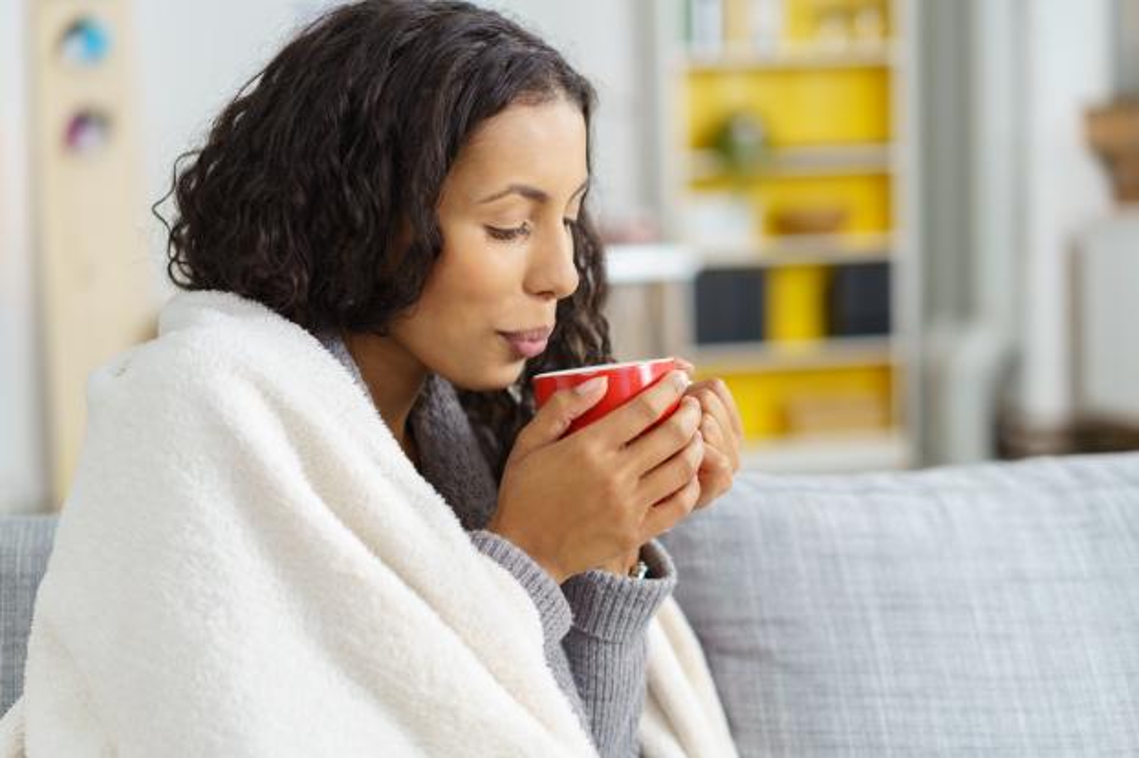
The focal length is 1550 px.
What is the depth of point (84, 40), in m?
5.113
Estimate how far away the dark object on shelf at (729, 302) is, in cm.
563.3
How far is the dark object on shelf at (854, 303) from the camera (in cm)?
568.8
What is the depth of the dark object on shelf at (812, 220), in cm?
561.3
